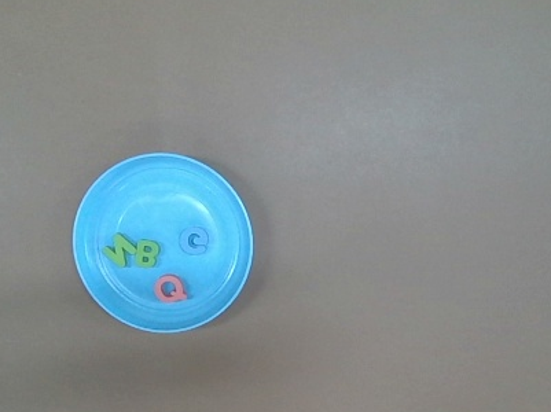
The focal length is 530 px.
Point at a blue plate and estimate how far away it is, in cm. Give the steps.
Pixel: (162, 235)
Opposite edges: (73, 243), (252, 243)
Apparent size = 252 - 73 = 179 px
Real size: about 19.5 cm
Depth = focal length * real size / apparent size = 530 * 19.5 / 179 = 57.7 cm
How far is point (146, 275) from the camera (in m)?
0.606
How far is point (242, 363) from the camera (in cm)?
62.9
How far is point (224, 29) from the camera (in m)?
0.573
